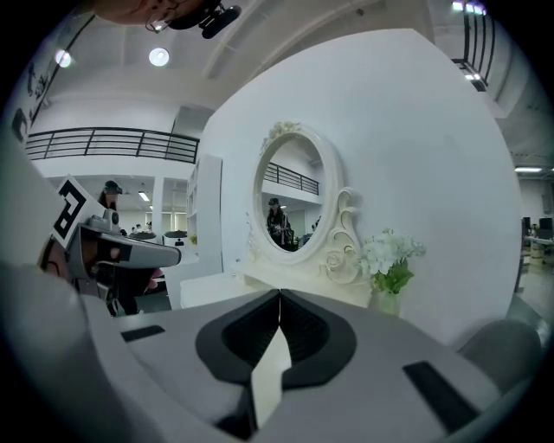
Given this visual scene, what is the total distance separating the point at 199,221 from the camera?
3.866 ft

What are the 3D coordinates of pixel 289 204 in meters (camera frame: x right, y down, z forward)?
(0.053, -0.087, 0.628)

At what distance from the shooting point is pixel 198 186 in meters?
1.18

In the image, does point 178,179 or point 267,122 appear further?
point 178,179

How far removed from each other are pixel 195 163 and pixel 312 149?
11.469ft

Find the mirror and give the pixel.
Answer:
[289,208]

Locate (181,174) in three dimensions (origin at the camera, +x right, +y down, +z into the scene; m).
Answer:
(-2.294, -1.141, 2.574)

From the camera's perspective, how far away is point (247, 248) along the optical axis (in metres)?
0.81

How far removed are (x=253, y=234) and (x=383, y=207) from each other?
64.3 centimetres

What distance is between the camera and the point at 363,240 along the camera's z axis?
36.6 cm

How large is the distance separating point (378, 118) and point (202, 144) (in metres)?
3.44

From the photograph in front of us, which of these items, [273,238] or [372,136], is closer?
[372,136]

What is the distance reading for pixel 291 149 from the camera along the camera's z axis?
24.00 inches

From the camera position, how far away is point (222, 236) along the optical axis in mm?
1250

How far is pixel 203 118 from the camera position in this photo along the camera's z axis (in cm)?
338.8

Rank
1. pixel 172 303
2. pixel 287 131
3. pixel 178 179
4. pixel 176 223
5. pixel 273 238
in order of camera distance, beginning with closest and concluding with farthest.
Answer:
1. pixel 287 131
2. pixel 273 238
3. pixel 172 303
4. pixel 178 179
5. pixel 176 223

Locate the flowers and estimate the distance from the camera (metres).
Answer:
[390,256], 0.233 metres

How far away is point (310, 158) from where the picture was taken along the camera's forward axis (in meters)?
0.53

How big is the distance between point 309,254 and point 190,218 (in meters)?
1.72
